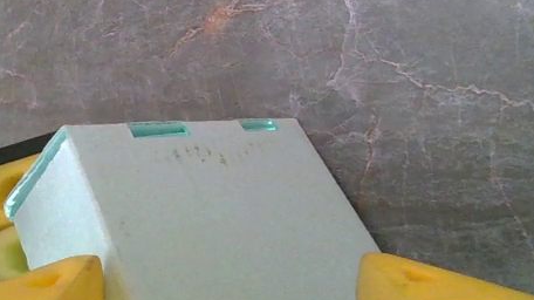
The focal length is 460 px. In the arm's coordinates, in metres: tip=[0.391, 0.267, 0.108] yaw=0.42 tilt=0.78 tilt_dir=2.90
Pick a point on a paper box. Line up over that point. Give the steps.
Paper box: pixel (212, 249)
Where the gripper would land: (383, 201)
Gap right in the image ≈ -0.013 m
Gap up in the image ≈ 0.000 m
Image right, in the arm's axes = (cos(yaw), sin(yaw)) = (cos(0.42), sin(0.42)) = (0.913, 0.408)
Image up, in the arm's axes = (-sin(yaw), cos(yaw)) = (-0.408, 0.913)
Move = gap right × image right + gap up × image up = -0.013 × (0.913, 0.408) + 0.000 × (-0.408, 0.913) = (-0.012, -0.005) m
New position = tip + move = (0.391, 0.267) + (-0.012, -0.005) = (0.379, 0.262) m
Distance to move = √((-0.012)² + (-0.005)²) = 0.013 m
Lined up already (within 0.02 m)? 0.013 < 0.02, so yes
